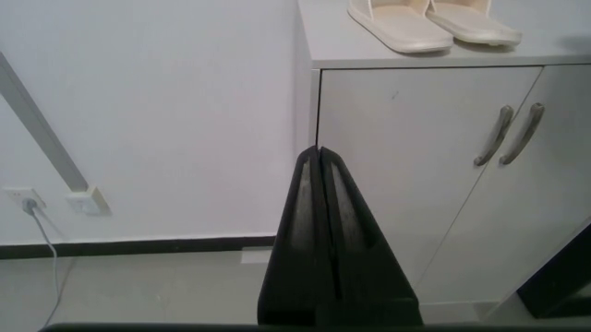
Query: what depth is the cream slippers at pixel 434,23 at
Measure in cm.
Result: 30.6
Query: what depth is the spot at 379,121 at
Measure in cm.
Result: 32.8
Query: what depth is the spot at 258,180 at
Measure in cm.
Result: 71.1
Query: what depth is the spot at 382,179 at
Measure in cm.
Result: 39.0
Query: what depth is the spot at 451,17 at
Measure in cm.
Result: 31.3
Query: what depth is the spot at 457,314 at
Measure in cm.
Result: 76.4
